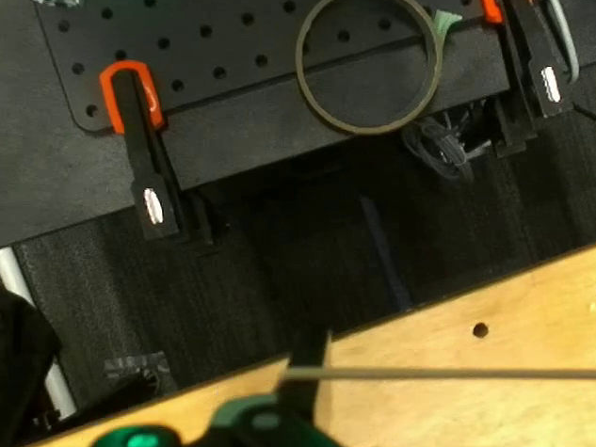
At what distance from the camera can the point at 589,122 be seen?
4.077 feet

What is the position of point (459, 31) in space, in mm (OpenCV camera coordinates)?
(103, -123, 437)

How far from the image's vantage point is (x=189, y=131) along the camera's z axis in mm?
445

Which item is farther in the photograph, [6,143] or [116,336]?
[116,336]

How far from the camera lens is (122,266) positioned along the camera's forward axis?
1.294m

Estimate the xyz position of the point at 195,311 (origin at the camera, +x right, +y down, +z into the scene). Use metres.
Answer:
(-0.184, 0.161, 1.287)

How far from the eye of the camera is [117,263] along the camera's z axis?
1.295 meters

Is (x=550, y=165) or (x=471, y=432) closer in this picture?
(x=471, y=432)

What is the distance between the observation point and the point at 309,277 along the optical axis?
127.3 centimetres

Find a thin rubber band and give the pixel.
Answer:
(515, 374)

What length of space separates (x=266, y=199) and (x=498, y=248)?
437mm

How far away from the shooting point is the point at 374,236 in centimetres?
126.4

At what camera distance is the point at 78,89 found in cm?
44.7

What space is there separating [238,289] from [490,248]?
1.541 feet

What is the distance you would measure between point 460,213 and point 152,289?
0.580 meters

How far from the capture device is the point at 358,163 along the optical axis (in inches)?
49.77

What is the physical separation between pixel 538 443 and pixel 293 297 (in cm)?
85.6

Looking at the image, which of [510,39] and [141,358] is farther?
[141,358]
